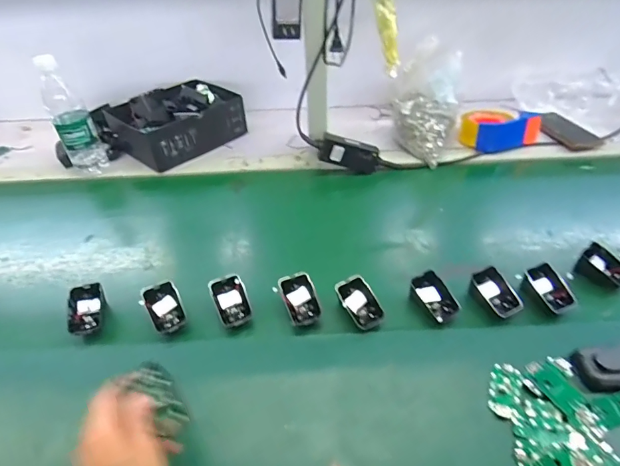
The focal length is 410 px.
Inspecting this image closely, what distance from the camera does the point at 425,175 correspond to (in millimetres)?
884

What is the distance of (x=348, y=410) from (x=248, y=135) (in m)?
0.657

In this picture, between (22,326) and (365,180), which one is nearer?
(22,326)

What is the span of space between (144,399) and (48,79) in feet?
2.085

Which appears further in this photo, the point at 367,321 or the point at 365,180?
the point at 365,180

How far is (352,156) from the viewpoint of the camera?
0.796 m

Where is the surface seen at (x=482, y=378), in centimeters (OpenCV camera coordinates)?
(20.7, 17.4, 48.7)

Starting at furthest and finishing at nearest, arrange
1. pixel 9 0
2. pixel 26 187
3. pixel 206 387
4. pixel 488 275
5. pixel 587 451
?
pixel 9 0 > pixel 26 187 > pixel 488 275 > pixel 206 387 > pixel 587 451

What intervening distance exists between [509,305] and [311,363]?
0.284 meters

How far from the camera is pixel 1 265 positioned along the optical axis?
0.658 m

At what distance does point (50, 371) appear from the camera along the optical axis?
53.8 cm

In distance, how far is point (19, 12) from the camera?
0.931 metres

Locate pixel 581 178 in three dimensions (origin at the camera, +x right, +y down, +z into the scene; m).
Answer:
(0.555, -0.112, 0.832)

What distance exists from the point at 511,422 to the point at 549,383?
0.228 ft

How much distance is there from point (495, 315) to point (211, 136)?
66.0 cm

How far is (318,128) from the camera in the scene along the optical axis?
31.07 inches

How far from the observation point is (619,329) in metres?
0.531

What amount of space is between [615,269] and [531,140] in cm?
37.3

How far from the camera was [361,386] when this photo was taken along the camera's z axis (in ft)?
1.634

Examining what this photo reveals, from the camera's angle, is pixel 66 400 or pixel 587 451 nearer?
pixel 587 451

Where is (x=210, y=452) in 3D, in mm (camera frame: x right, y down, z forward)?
(-117, 258, 479)

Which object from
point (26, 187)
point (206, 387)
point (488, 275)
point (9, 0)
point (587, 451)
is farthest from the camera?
point (9, 0)

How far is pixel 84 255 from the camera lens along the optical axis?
67.1cm
